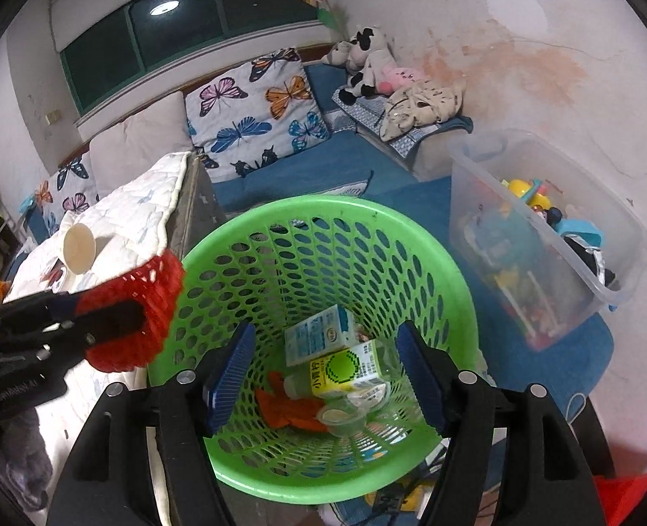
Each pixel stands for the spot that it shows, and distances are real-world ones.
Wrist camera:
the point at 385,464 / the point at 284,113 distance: 116 cm
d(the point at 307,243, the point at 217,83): 101 cm
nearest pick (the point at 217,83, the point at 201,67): the point at 217,83
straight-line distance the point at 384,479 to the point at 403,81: 105 cm
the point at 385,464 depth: 12 cm
